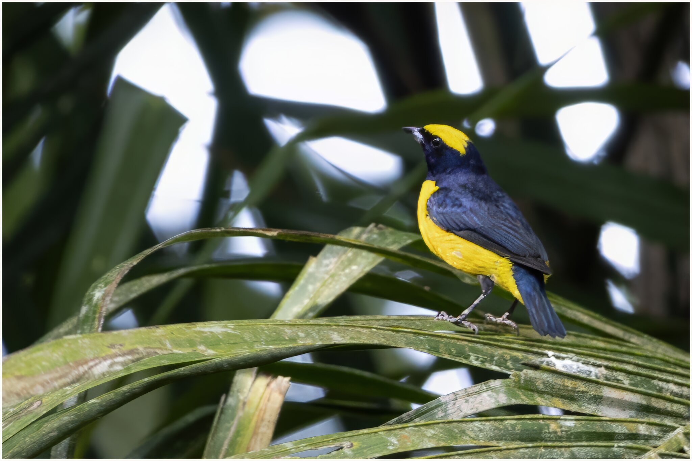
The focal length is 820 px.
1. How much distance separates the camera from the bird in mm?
312mm
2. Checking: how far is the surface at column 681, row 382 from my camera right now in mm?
258mm
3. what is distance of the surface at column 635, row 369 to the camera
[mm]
254mm
